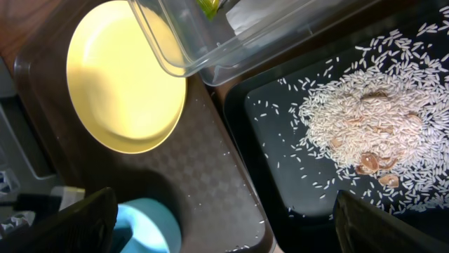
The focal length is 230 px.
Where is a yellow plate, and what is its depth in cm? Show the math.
Location: (128, 97)
Opposite edges: (77, 26), (163, 140)
Size in the image = sqrt((163 - 77)^2 + (140 - 26)^2) = 143 px
True size ≈ 18.7 cm
Depth = focal length * true size / size in the image = 230 * 18.7 / 143 = 30.1 cm
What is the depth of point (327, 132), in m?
0.226
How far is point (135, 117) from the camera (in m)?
0.306
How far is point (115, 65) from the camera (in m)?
0.302
